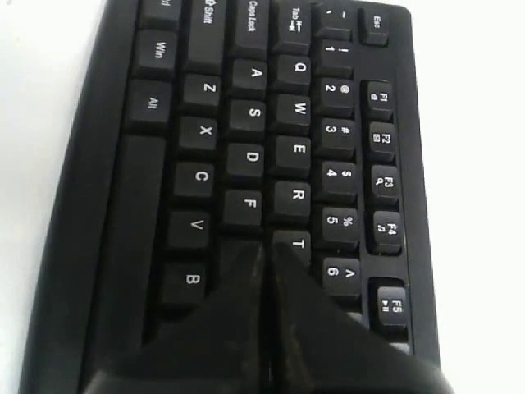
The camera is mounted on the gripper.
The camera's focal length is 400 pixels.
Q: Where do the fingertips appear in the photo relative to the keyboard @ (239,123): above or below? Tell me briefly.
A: In the photo, the fingertips are below the keyboard @ (239,123).
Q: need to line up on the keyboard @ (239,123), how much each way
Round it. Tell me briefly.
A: About 1 cm left and 4 cm up.
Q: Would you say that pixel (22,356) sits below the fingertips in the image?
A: Yes.
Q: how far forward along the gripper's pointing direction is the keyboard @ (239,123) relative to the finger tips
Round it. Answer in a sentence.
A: That'd be 6 cm.
